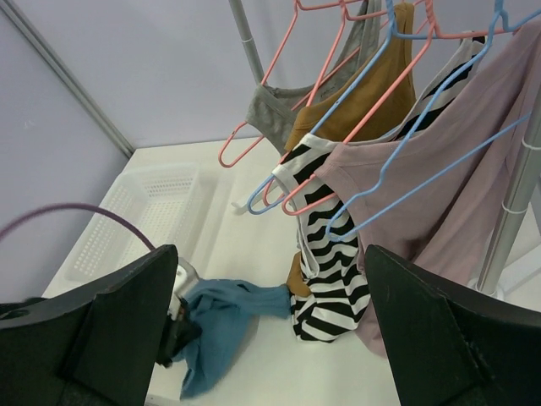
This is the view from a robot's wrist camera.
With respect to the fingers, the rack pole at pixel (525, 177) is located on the right.
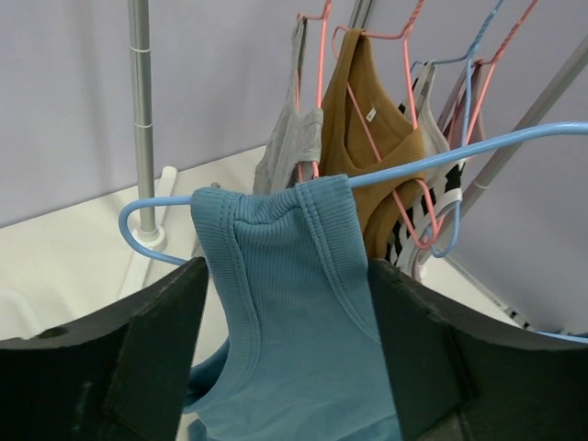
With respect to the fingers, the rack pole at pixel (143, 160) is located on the left.
